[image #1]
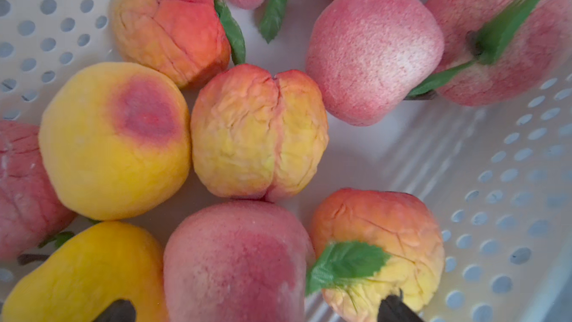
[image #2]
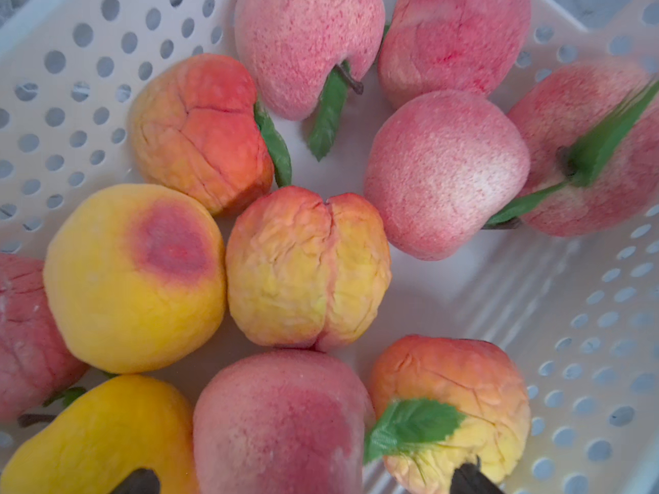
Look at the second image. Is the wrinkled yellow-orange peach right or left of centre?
Left
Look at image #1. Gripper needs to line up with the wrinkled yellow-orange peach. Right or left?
Left
